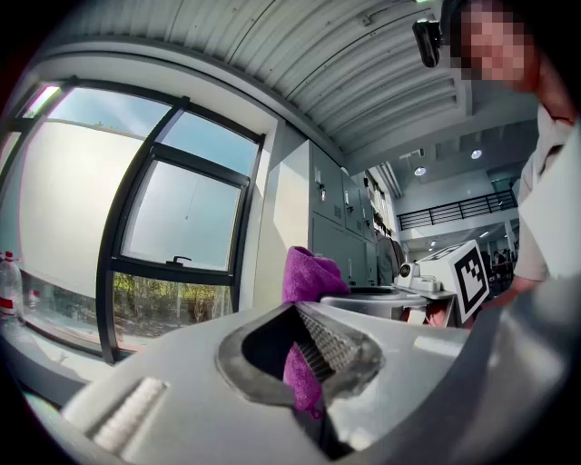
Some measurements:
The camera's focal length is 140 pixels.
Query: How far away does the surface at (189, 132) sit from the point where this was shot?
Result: approx. 90.1 centimetres
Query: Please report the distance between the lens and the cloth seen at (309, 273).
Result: approx. 12.6 centimetres
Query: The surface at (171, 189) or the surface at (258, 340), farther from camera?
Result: the surface at (171, 189)
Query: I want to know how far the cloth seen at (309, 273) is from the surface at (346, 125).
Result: approx. 204.1 centimetres
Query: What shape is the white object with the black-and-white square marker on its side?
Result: It is shaped like a cube.
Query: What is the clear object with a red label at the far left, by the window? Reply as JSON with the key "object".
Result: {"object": "bottle"}
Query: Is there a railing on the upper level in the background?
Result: Yes, there is.
